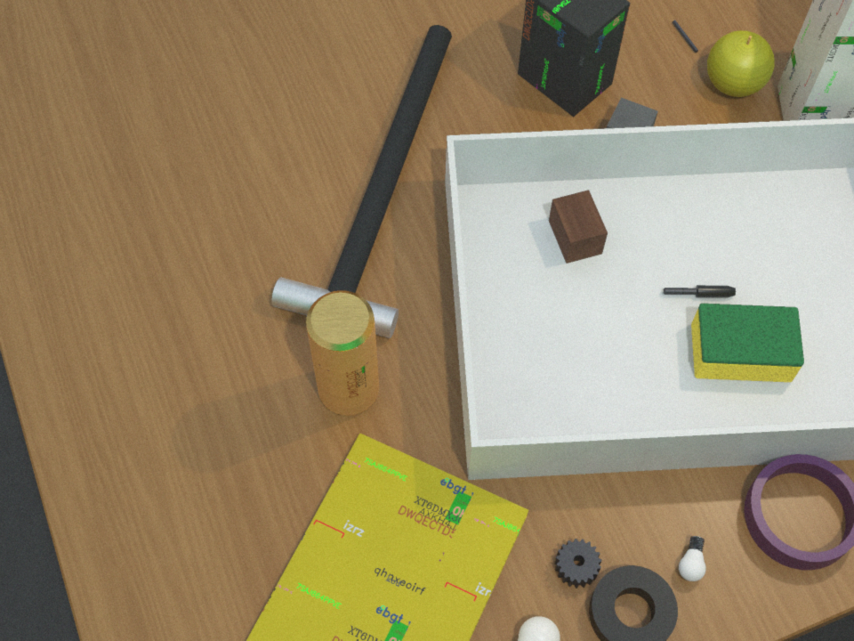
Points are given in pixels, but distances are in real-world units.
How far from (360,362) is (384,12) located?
0.460 metres

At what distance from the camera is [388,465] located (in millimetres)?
1011

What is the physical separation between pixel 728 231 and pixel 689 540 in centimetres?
30.7

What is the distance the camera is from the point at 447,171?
1.099 metres

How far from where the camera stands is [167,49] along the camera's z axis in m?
1.228

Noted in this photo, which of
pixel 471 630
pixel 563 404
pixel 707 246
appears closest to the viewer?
pixel 471 630

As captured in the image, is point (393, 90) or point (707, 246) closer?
point (707, 246)

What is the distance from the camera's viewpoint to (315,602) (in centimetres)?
95.7

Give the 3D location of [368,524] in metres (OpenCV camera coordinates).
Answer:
(-0.048, 0.167, 0.987)

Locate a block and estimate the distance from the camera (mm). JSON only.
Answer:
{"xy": [577, 226], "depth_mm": 1086}

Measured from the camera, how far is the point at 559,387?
105.3cm

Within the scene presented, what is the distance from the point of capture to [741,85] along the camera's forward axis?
116.8 centimetres

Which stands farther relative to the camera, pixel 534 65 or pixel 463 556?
pixel 534 65

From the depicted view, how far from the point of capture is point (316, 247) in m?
1.121

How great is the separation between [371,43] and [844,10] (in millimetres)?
462

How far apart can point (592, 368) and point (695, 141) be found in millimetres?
234

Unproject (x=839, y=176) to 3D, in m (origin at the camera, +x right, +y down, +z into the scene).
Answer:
(0.395, -0.138, 1.158)

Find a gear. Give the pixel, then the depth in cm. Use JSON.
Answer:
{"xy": [581, 555], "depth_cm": 97.1}

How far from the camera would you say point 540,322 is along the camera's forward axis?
1083mm
